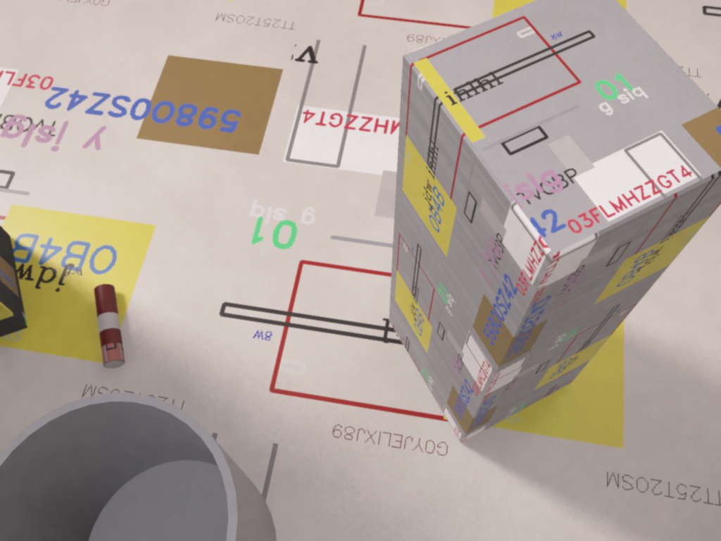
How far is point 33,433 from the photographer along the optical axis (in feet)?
0.79

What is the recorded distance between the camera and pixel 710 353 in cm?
35.7

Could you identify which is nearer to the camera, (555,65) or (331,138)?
(555,65)

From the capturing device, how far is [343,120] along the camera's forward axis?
426mm

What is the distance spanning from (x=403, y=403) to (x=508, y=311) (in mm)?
153

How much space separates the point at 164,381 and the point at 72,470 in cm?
8.1

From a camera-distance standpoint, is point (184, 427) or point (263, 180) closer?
point (184, 427)

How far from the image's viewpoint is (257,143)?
1.376ft

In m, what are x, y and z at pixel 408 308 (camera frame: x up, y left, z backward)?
(-0.017, -0.021, -0.318)

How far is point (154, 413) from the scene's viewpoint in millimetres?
254

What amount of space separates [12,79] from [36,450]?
289 mm

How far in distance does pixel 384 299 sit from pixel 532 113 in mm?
200

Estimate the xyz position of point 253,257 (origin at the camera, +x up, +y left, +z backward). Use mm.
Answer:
(7, 58, -385)

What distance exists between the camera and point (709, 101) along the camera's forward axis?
185 millimetres

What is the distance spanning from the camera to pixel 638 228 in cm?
18.0

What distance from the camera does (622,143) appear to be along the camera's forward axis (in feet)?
0.59

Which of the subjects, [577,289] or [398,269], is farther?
[398,269]

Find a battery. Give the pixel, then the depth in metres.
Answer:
(109,326), 0.357 metres
